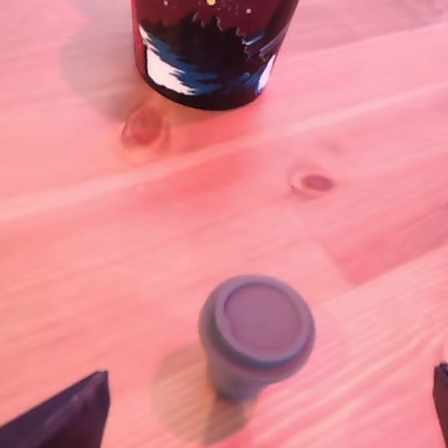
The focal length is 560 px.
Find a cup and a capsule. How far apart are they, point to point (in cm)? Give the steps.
Cup: at (215, 31), depth ≈ 23.7 cm
Capsule: at (255, 334), depth ≈ 16.4 cm
Offset across the image ≈ 11.9 cm
Depth offset = 23.7 − 16.4 = 7.3 cm
Distance = √(offset across the image² + depth offset²) = √(11.9² + 7.3²) = 14.0 cm
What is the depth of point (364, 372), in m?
0.214
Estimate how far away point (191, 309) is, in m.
0.214
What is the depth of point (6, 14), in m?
0.287
